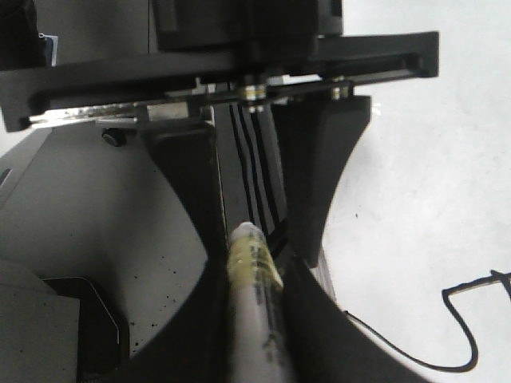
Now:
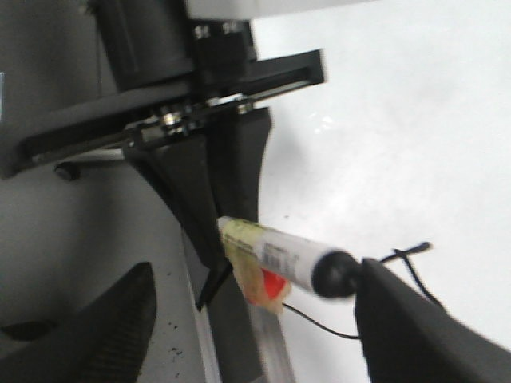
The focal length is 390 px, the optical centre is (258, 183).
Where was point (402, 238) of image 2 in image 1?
[503, 258]
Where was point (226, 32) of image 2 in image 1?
moved
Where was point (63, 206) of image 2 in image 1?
[107, 171]
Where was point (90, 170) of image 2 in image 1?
[134, 138]
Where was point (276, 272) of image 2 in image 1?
moved
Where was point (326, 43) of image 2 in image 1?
[417, 19]
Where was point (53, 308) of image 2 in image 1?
[94, 269]
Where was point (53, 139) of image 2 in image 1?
moved
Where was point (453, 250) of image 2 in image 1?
out of view
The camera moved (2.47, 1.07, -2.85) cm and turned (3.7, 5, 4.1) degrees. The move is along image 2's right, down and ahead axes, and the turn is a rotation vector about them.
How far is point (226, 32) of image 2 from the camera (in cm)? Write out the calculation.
Match in image 1: it moved, so can't triangulate
Estimated depth ≈ 15.7 cm
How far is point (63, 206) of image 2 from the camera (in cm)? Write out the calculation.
Match in image 1: (107, 171)
Lens distortion: small
With the camera's turn undone = (107, 171) rotated by (-3.7, -5, -4.1) degrees = (67, 209)
Disparity in x = 67 - 63 = 4 px, too small to triangulate
Estimated depth ≈ 127.4 cm
